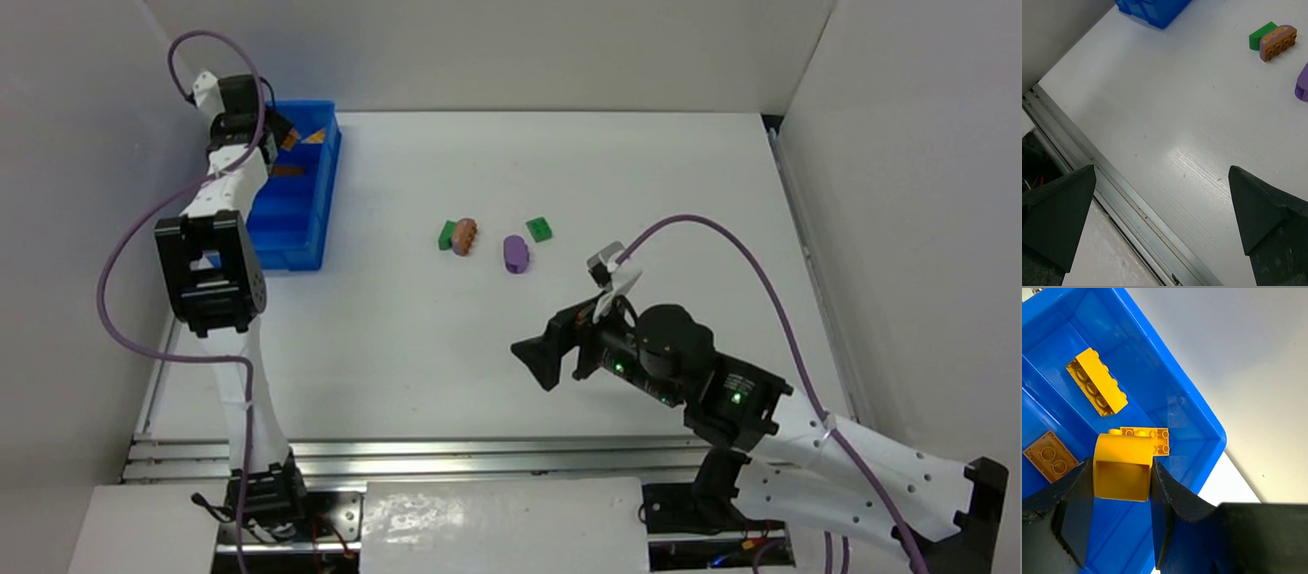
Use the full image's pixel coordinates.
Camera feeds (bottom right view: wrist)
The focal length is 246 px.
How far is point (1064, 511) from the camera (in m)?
0.08
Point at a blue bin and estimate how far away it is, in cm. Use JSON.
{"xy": [1182, 379], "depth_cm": 22.0}
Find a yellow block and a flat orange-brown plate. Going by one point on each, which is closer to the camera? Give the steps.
Yellow block: at (1122, 464), depth: about 13.6 cm
Flat orange-brown plate: at (1051, 459), depth: about 22.4 cm
Comparison: 13.6 < 22.4
Closer to the camera: yellow block
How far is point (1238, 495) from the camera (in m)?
0.38
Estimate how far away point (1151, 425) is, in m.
0.30
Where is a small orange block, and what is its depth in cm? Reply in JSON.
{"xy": [1147, 439], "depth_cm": 14.2}
